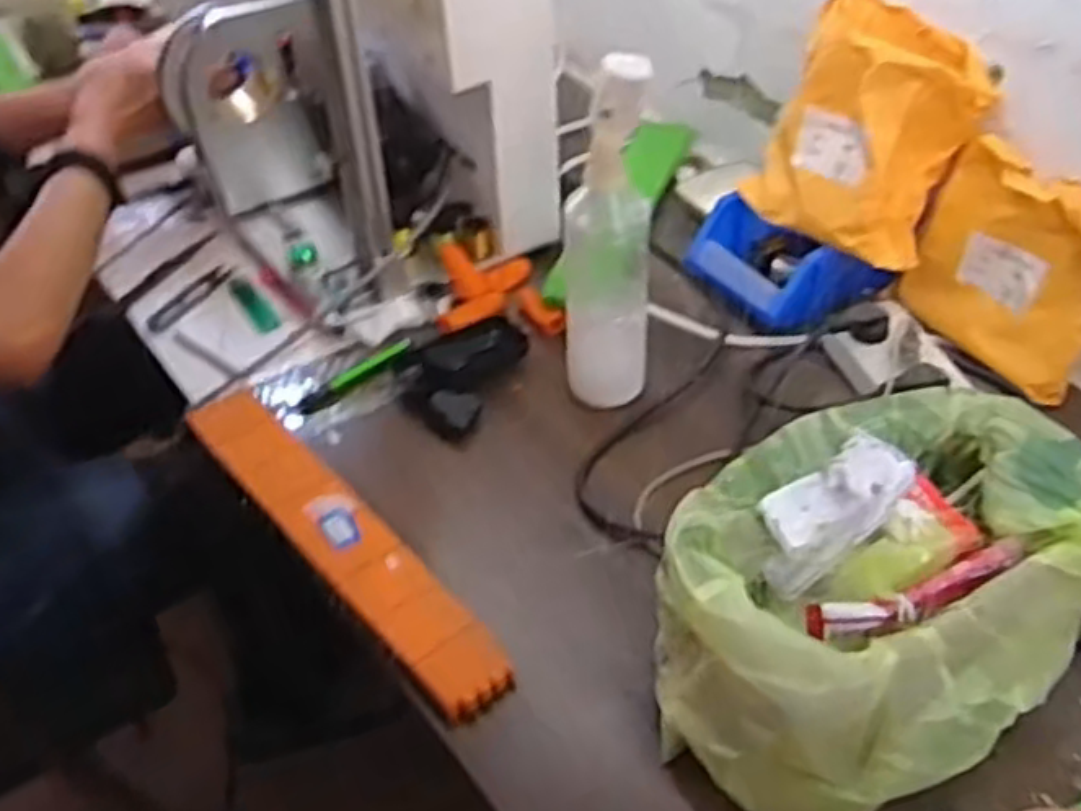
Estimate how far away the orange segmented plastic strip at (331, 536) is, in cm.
72.4
